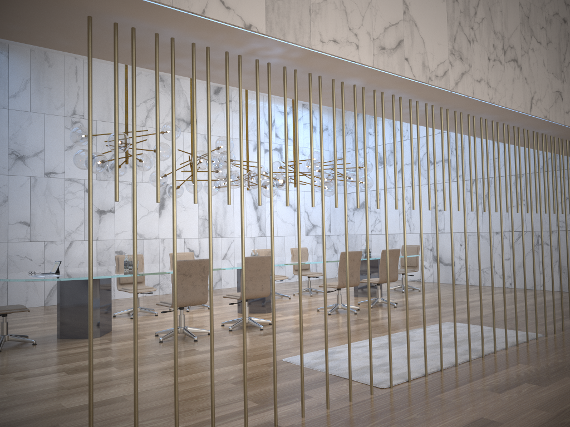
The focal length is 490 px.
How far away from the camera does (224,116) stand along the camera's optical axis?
12.3 m

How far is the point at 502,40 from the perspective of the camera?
494 cm

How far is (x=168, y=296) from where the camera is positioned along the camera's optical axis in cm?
1067

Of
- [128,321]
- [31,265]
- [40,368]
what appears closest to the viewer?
[40,368]

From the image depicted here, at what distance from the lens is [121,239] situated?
1052cm

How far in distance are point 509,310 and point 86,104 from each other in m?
8.87

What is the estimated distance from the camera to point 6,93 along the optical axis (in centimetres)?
927

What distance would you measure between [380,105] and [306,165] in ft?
15.5

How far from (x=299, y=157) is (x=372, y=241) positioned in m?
3.14

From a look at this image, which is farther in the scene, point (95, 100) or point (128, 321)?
point (95, 100)

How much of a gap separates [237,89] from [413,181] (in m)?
8.99

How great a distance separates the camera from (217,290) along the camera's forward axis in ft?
38.4

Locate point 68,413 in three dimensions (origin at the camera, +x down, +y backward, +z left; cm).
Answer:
(146, -360, 158)

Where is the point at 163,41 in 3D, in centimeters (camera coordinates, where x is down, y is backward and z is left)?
(-108, -310, 76)

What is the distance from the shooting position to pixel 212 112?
12107 millimetres

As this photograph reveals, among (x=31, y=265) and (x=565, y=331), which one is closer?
(x=565, y=331)

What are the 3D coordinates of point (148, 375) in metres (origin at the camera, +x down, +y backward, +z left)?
(1.50, -4.55, 1.26)

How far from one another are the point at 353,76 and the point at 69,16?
6.80 ft

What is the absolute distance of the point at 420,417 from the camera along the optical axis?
3.38 meters

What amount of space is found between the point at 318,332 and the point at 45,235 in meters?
6.08

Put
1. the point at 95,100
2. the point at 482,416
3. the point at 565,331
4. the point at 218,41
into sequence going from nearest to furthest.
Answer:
the point at 218,41
the point at 482,416
the point at 565,331
the point at 95,100

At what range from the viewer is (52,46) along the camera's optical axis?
3155 mm
